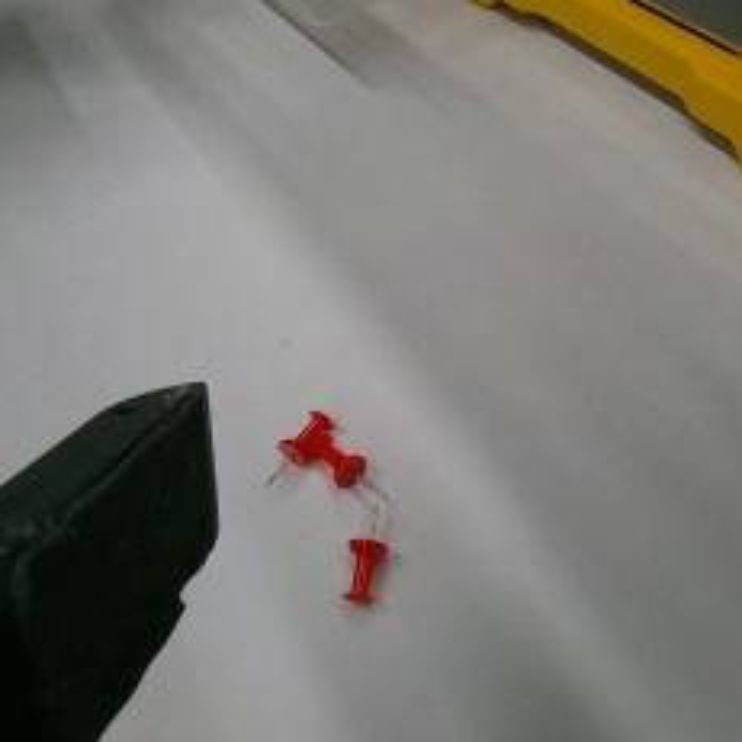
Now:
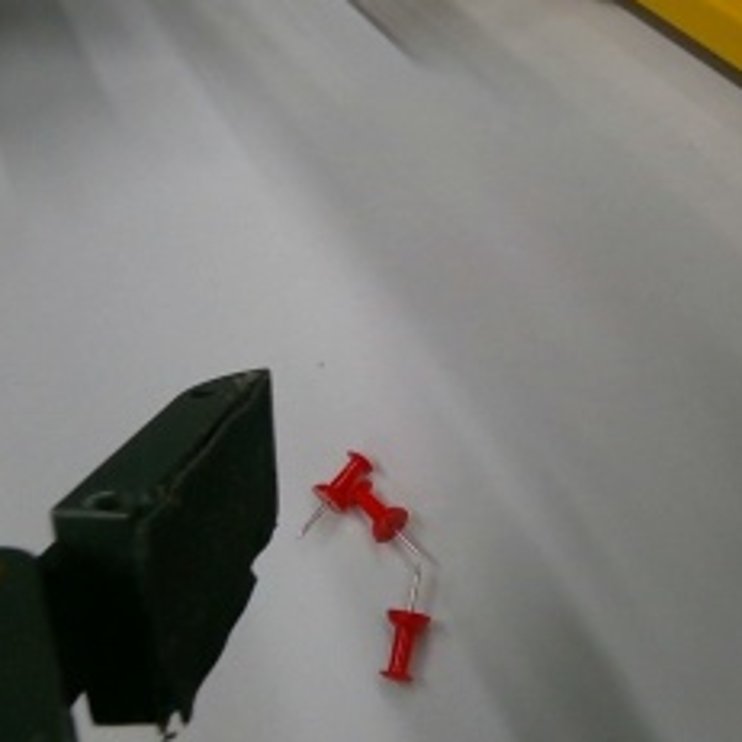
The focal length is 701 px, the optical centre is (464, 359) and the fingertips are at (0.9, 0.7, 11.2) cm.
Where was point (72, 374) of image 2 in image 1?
[49, 362]
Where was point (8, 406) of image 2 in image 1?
out of view
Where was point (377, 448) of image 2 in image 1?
[337, 409]
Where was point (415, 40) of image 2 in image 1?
[365, 65]
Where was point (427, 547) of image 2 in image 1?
[384, 490]
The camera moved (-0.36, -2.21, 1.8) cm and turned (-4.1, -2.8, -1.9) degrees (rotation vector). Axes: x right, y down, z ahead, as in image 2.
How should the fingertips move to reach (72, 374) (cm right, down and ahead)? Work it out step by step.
In image 1: (49, 362)
Lens distortion: small
Without the rotation = (49, 362) rotated by (4.1, 2.8, 1.9) degrees = (94, 299)
Shift in y = 299 − 374 = -75 px
Pixels from centre = 299 − 359 = -60 px
Depth = (focal length × move down − pixels from centre × move ahead) ÷ shift = (701 × (-2.21) − (-60) × 1.8) ÷ (-75) = (-1549.21 − (-108)) ÷ (-75) = -1441.21 ÷ (-75) = 19.2 cm
Right of the camera = (x − centre x) × depth ÷ focal length = (72 − 464) × 19.2 ÷ 701 = -10.7 cm
Down from the camera = (y − centre y) × depth ÷ focal length = (374 − 359) × 19.2 ÷ 701 = 0.4 cm
From the fingertips = (right, down, depth) − fingertips = (-10.7, 0.4, 19.2) − (0.9, 0.7, 11.2) = (-11.6, -0.3, 8.0) cm
Would the fingertips close on that exact spot? no
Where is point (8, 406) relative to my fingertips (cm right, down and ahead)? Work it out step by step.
In image 1: out of view, so can't triangulate
Estimated depth ≈ 19.1 cm
Right of the camera ≈ -12.6 cm
Down from the camera ≈ 1.3 cm
From the fingertips = (right, down, depth) − fingertips = (-12.6, 1.3, 19.1) − (0.9, 0.7, 11.2) = (-13.5, 0.6, 7.9) cm
Would the fingertips close on that exact spot? no
